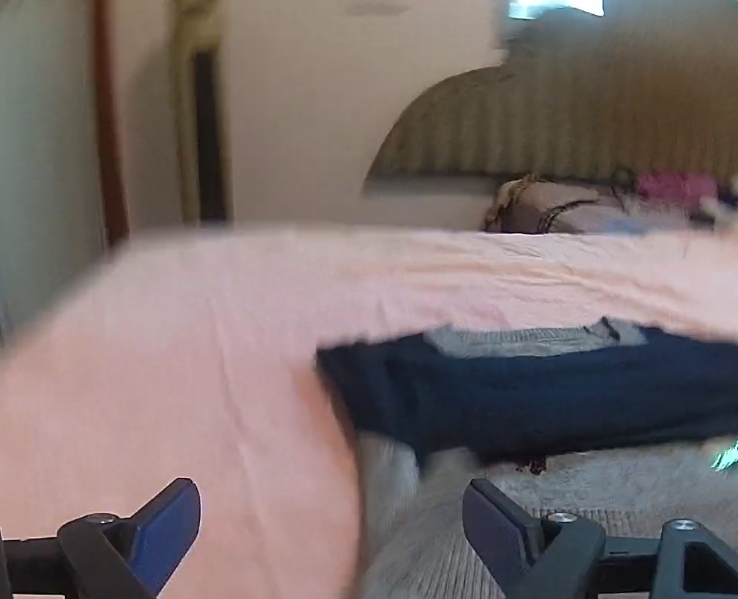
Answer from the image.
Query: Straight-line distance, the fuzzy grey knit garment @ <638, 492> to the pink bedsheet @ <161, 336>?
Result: 39.4cm
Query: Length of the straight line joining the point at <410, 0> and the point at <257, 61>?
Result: 45.6cm
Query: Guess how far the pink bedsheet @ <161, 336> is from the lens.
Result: 46.7cm
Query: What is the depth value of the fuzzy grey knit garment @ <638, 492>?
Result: 27.0cm
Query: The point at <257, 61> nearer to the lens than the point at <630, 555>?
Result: no
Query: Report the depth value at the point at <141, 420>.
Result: 34.3cm
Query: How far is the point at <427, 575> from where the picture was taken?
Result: 21.9cm
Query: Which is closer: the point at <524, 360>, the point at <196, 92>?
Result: the point at <524, 360>
